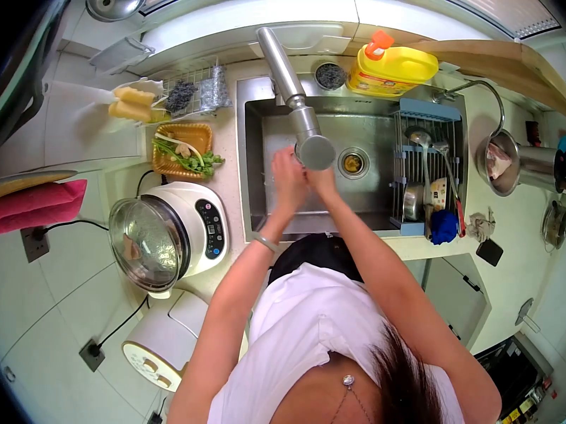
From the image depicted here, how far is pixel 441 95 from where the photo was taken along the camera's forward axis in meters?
0.408

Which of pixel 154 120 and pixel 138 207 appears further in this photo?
pixel 138 207

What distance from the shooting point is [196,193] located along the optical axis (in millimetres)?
512

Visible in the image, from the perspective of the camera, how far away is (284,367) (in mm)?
204

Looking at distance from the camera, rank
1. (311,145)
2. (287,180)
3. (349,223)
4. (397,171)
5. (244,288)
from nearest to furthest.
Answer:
(311,145), (244,288), (349,223), (287,180), (397,171)

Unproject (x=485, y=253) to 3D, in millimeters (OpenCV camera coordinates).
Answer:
(719, 139, 515)

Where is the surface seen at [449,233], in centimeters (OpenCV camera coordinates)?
(44.7, 5.2, 45.8)

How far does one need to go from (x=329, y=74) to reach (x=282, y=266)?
461mm

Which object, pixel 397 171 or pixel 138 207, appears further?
pixel 397 171

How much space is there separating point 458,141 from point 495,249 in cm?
43.1

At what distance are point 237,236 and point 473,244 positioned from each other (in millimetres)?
767

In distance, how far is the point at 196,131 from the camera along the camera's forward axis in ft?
1.714

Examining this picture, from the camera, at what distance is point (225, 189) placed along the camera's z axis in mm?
557

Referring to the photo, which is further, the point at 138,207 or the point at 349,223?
the point at 138,207

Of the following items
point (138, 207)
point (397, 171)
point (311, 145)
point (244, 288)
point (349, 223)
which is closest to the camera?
point (311, 145)

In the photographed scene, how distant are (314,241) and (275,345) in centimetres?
25.8

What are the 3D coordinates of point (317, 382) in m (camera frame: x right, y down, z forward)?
(0.035, 0.186, 0.182)

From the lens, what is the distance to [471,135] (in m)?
0.449

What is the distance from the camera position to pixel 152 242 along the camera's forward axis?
1.627 feet

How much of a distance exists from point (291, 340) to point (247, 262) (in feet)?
0.545

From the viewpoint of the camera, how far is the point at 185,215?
50.9 centimetres

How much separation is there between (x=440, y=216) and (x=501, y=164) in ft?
1.035

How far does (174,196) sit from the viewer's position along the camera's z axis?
0.504 metres
